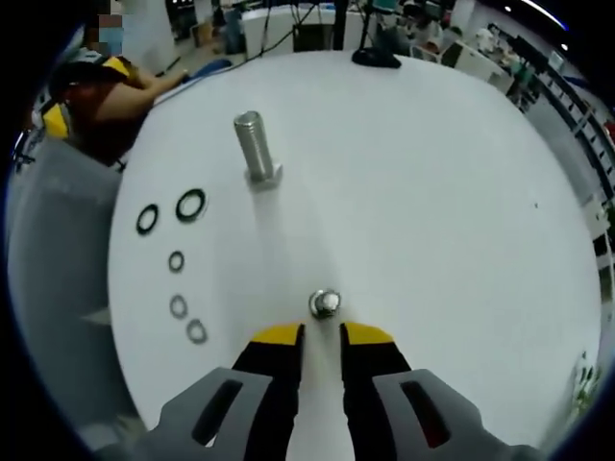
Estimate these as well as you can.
sensor-to-small bolt located at x=327, y=303 distance (millimetres) ... 129
sensor-to-spot at pixel x=176, y=236 distance (millimetres) ... 151
sensor-to-spot at pixel x=174, y=231 distance (millimetres) ... 152
sensor-to-spot at pixel x=466, y=112 distance (millimetres) ... 249
sensor-to-spot at pixel x=391, y=162 distance (millimetres) ... 182
sensor-to-spot at pixel x=188, y=101 distance (millimetres) ... 243
the spot at pixel x=198, y=79 distance from viewpoint (millimetres) ... 274
Distance (the small bolt located at x=327, y=303, the spot at pixel x=176, y=236) (millimetres) ... 140
